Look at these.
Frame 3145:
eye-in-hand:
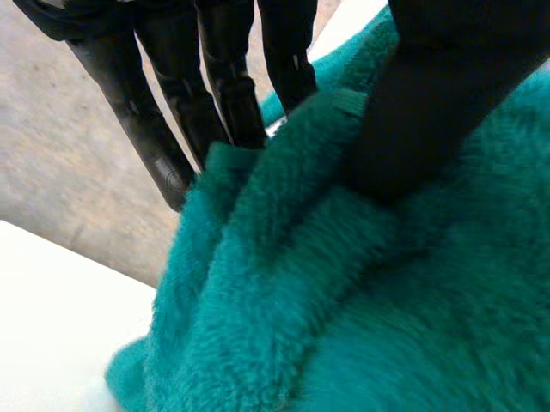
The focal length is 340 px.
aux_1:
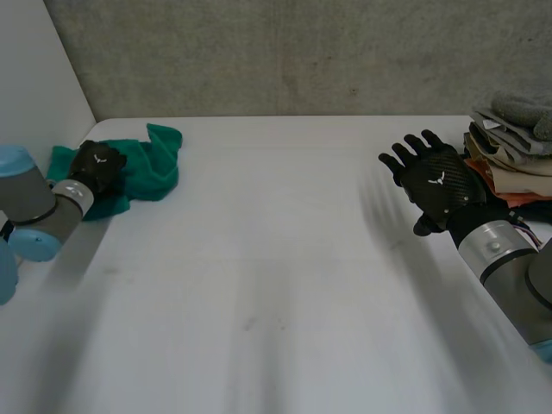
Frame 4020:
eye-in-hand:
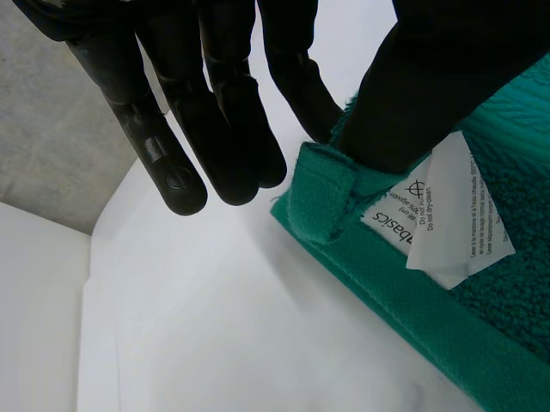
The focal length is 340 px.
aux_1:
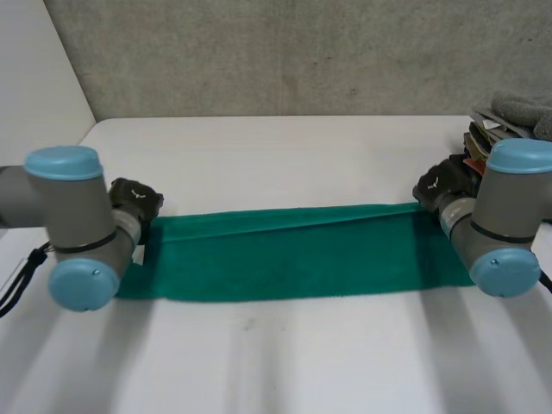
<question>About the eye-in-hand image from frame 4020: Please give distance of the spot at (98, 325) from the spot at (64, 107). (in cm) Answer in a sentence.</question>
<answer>distance from the spot at (98, 325) to the spot at (64, 107) is roughly 35.2 cm</answer>
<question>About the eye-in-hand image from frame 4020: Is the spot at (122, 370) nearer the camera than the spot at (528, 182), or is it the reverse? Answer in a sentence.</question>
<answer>In the depth comparison of the spot at (122, 370) and the spot at (528, 182), the closer one is the spot at (528, 182).</answer>
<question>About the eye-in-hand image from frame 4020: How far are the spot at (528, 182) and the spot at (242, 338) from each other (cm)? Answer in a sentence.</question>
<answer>The spot at (528, 182) and the spot at (242, 338) are 16.1 cm apart.</answer>
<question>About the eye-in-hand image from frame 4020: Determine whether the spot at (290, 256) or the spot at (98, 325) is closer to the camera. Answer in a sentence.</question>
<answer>Of the spot at (290, 256) and the spot at (98, 325), the lower depth value goes to the spot at (290, 256).</answer>
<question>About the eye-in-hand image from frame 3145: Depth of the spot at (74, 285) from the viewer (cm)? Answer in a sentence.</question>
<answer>Measured from the camera, the spot at (74, 285) is 36.3 cm away.</answer>
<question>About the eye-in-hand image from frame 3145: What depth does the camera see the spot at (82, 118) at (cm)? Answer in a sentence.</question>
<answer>The distance between the lens and the spot at (82, 118) is 41.4 cm.</answer>
